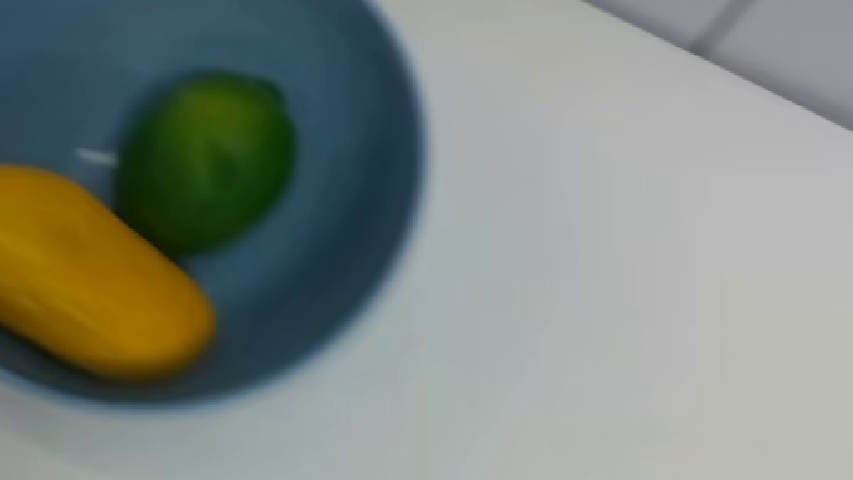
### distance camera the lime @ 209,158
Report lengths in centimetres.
38.6

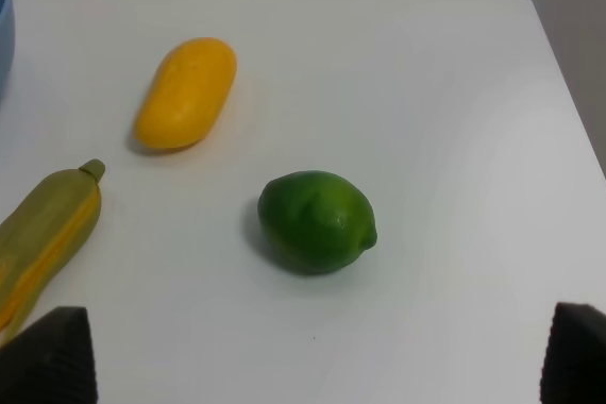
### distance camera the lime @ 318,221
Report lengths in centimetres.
41.6

